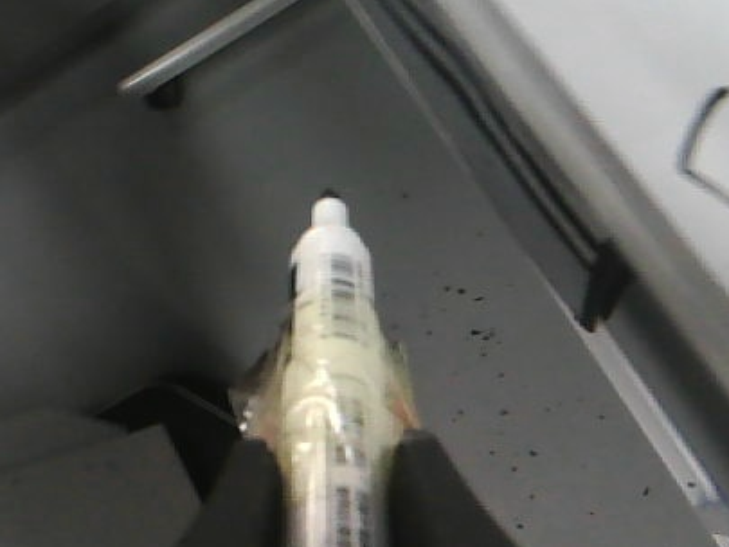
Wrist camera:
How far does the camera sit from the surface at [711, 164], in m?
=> It's roughly 0.239 metres from the lens.
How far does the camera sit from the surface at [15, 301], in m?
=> It's roughly 1.261 metres from the lens.
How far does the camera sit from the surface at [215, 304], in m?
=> It's roughly 1.199 metres from the lens.
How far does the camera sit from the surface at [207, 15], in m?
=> It's roughly 1.293 metres from the lens.
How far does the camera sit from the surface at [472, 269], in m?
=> It's roughly 1.115 metres from the lens.
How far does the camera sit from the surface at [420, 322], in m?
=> It's roughly 1.112 metres from the lens.
